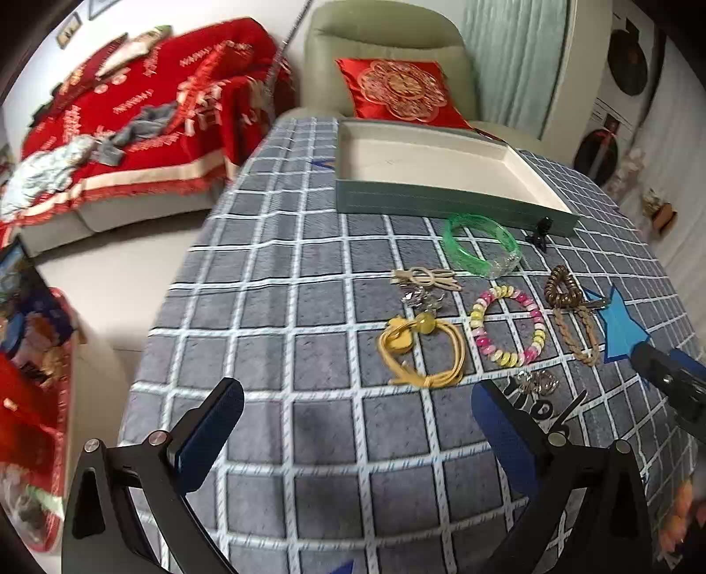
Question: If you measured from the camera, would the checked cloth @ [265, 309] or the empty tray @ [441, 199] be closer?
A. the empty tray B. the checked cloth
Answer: B

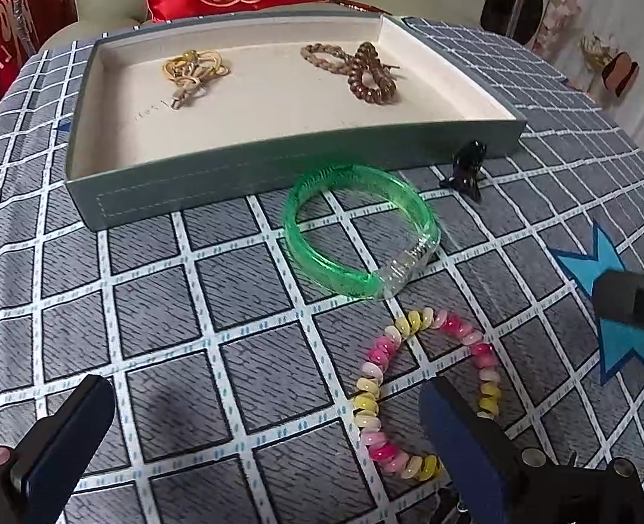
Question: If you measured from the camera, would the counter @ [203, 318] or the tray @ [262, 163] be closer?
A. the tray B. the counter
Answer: B

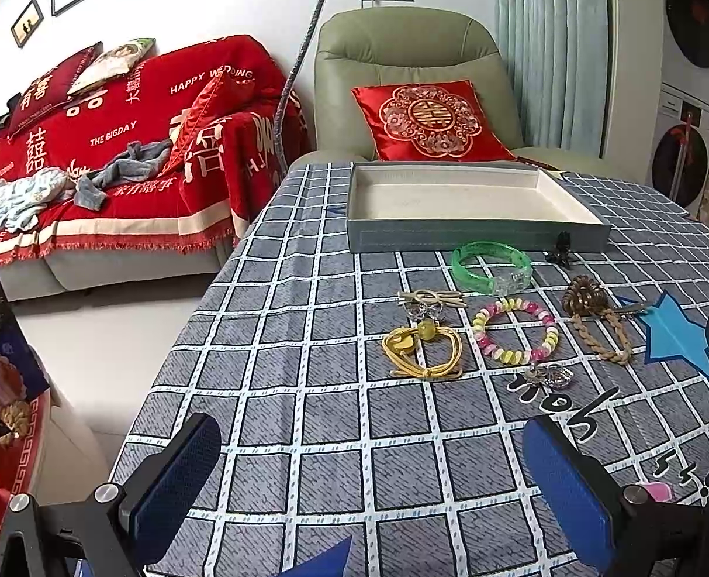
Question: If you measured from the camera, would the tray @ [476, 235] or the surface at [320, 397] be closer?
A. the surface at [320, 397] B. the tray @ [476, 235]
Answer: A

